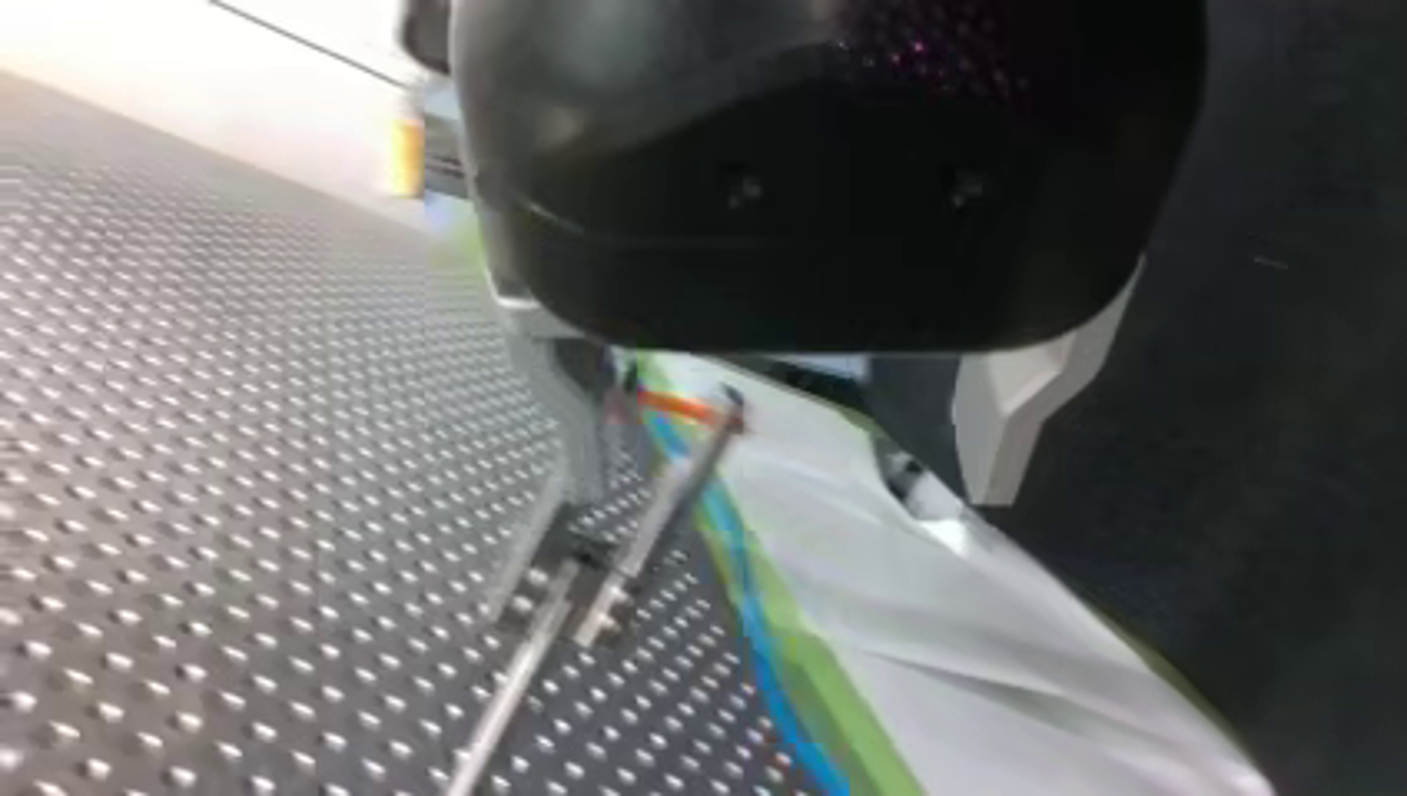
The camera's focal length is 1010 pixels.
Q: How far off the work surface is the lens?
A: 22.3 centimeters.
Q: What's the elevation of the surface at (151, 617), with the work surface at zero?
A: 0.0 centimeters.
